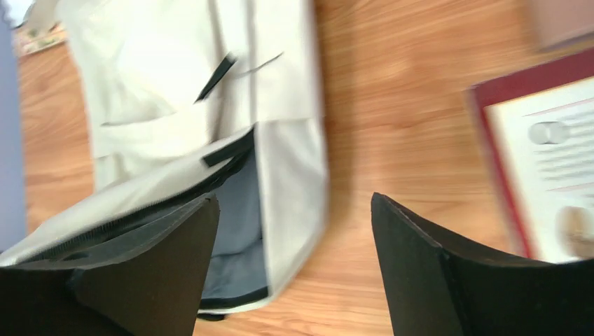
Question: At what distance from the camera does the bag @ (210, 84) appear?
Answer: 27.2 centimeters

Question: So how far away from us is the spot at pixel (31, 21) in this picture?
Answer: 48.8 centimeters

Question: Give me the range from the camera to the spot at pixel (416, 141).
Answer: 22.8 centimeters

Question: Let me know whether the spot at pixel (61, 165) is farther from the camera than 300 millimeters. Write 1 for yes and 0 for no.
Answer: 1

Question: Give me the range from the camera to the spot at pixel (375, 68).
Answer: 24.3 centimeters

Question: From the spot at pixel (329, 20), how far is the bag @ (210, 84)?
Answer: 12.0 centimeters

